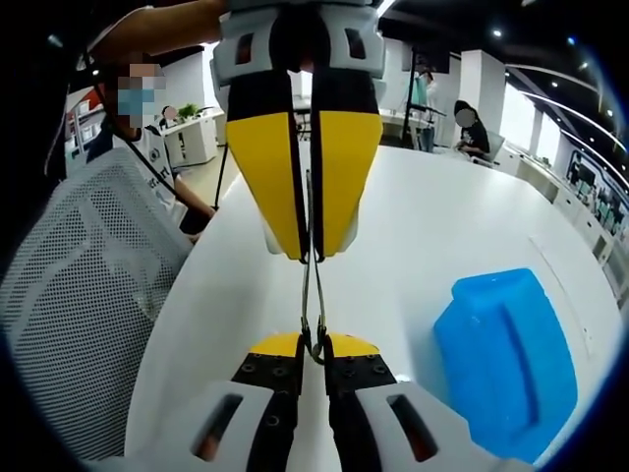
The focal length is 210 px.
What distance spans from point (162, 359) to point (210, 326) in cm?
5.7

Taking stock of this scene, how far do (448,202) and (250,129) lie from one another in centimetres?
37.5

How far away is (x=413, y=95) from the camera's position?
4.256 ft

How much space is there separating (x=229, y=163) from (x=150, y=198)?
2873mm

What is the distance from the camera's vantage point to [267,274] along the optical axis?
0.20 metres

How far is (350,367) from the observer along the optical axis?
0.07 metres

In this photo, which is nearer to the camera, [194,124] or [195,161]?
[194,124]

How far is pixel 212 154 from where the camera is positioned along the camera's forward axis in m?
2.89

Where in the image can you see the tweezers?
[312,270]

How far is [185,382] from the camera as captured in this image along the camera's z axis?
10.5 centimetres

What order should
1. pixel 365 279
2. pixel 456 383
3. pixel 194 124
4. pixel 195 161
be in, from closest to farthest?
1. pixel 456 383
2. pixel 365 279
3. pixel 194 124
4. pixel 195 161

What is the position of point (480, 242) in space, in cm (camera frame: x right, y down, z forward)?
(23.9, 0.4, 23.5)

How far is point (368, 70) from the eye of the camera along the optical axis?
56mm

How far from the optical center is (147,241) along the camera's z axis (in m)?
0.17

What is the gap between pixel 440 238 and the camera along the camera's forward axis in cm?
24.0

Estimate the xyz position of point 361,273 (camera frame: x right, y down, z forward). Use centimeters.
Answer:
(4.3, 3.3, 19.7)

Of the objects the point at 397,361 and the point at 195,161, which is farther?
the point at 195,161

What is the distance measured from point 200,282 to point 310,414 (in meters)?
0.16
